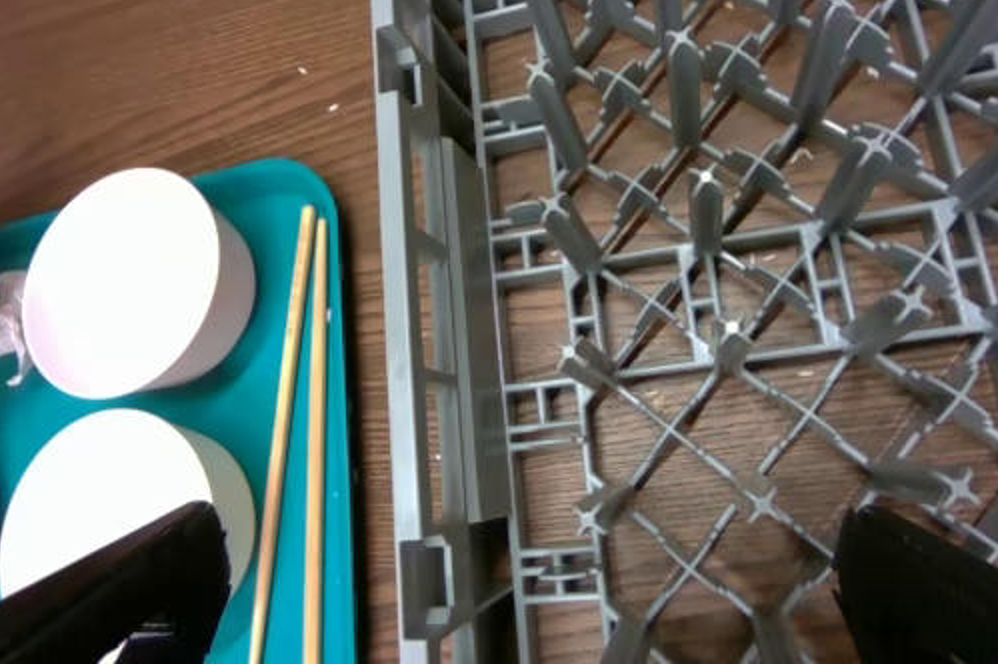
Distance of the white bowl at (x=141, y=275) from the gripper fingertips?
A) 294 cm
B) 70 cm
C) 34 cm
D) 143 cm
C) 34 cm
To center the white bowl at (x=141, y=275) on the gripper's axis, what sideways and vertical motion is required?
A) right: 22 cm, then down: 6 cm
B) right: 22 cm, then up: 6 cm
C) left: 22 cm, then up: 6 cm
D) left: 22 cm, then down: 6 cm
D) left: 22 cm, then down: 6 cm
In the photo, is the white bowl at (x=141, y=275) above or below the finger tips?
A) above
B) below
A) above
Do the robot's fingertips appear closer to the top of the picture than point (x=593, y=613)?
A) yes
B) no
A) yes
